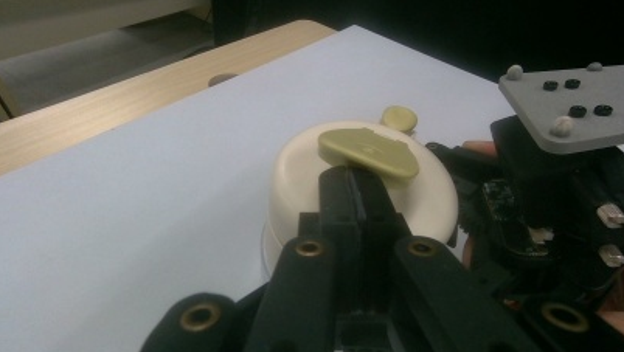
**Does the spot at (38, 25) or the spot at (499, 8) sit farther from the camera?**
The spot at (38, 25) is further.

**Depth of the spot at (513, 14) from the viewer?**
The spot at (513, 14) sits about 508 millimetres away.

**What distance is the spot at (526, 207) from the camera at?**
The camera is 120 millimetres from the spot at (526, 207).

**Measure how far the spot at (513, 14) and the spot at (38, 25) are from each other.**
roughly 1394 millimetres

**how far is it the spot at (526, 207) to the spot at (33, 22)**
Around 1493 millimetres, point to point.

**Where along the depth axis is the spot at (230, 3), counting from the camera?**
Its depth is about 1279 millimetres.

